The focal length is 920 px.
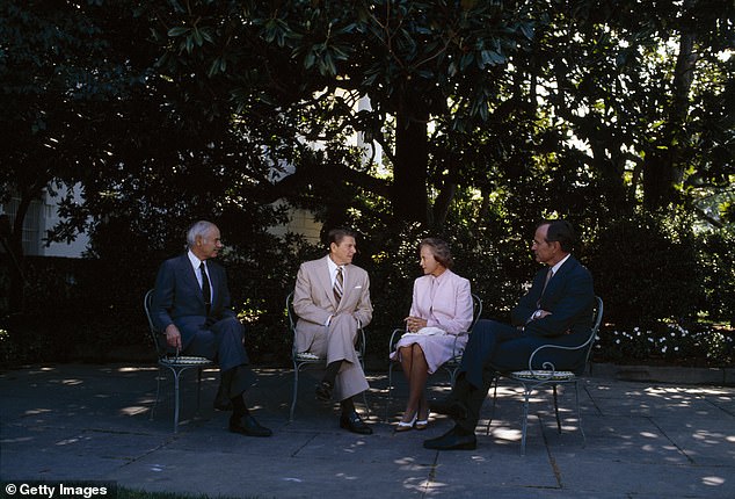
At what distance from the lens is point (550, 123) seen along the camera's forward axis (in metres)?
17.4

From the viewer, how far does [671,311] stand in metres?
12.9

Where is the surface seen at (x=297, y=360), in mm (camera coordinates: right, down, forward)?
(-604, 953, 7949)

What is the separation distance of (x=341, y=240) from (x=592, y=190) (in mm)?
7236

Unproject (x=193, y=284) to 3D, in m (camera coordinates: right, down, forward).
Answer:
(-1.48, 0.30, 7.84)

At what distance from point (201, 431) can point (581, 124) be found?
6.58 metres

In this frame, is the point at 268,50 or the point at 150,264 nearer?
the point at 268,50

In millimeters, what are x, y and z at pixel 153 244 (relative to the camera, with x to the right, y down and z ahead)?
(-2970, -72, 12820)

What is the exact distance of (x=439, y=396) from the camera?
9805 mm

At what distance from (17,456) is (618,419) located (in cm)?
507

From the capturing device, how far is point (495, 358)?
7.06 meters

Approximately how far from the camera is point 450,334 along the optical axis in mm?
7805

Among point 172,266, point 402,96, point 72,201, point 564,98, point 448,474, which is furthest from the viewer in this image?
point 72,201

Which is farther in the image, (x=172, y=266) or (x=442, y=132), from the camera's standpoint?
(x=442, y=132)

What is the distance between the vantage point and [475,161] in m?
15.1

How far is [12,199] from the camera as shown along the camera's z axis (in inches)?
615

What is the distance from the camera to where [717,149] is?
11977 mm

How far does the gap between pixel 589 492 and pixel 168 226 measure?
8671mm

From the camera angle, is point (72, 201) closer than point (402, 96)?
No

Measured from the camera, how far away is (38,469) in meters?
5.86

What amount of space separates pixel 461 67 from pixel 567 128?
669cm

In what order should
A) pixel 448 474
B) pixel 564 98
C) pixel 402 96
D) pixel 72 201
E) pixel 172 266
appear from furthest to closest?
1. pixel 72 201
2. pixel 564 98
3. pixel 402 96
4. pixel 172 266
5. pixel 448 474

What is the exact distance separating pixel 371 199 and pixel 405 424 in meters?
11.8
